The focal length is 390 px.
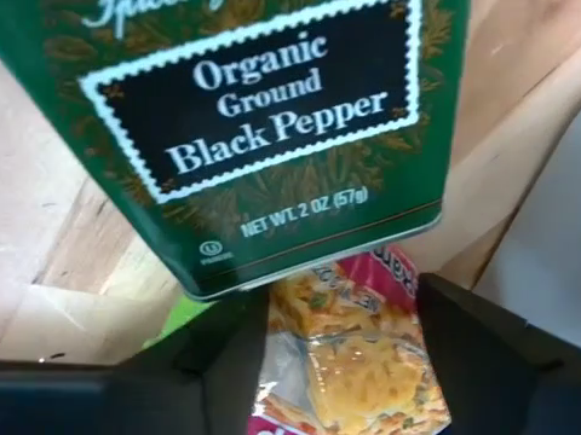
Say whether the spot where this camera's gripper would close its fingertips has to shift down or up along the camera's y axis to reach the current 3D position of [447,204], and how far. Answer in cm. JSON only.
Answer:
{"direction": "up", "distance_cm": 2.4}

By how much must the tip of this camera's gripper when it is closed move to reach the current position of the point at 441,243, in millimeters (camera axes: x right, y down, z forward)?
(42, -10, 38)

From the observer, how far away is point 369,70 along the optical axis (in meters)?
0.053

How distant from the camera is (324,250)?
0.077 meters

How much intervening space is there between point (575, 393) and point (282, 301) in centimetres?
6.5

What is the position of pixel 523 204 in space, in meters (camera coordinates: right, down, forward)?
(0.086, -0.005, 0.140)

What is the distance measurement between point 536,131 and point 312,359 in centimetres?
9.4

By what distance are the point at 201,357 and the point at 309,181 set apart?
33mm

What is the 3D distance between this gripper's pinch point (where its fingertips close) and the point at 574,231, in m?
0.073

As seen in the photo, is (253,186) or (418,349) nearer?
(253,186)

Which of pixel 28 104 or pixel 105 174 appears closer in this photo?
pixel 105 174

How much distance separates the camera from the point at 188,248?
69 mm

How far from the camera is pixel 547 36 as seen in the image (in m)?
0.091

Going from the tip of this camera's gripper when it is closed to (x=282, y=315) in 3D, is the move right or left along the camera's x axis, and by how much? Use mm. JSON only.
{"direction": "left", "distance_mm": 18}

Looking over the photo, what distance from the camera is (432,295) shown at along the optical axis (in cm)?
9.3

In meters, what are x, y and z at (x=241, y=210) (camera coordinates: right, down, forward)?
(-0.008, -0.001, 0.065)

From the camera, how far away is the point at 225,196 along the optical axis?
0.205 feet

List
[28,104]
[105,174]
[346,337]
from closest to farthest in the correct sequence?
[105,174], [28,104], [346,337]

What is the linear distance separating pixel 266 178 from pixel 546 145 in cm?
10.4

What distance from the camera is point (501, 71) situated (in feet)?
0.315

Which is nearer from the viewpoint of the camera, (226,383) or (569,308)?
(226,383)

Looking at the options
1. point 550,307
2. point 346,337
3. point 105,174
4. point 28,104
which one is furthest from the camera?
point 550,307

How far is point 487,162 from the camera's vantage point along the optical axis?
12.0 cm

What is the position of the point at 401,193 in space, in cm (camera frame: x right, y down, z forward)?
(2.0, -0.4, 7.1)

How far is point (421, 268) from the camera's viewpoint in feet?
0.510

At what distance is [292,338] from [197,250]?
4.5cm

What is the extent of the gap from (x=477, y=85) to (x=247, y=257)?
0.073 metres
